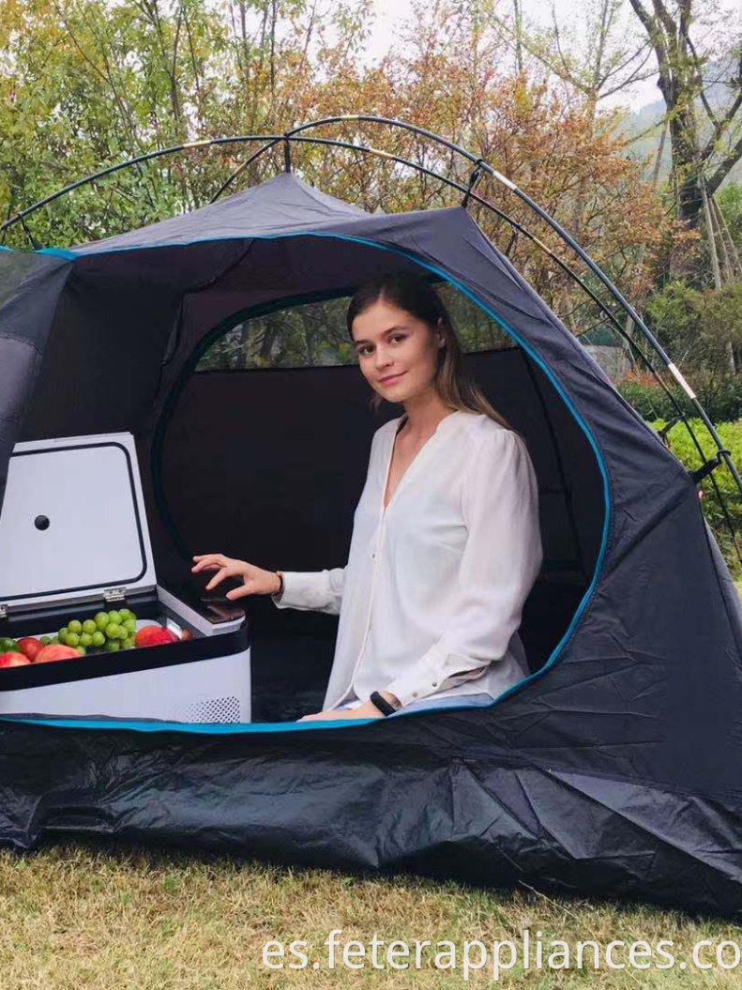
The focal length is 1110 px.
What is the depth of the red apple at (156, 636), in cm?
264.6
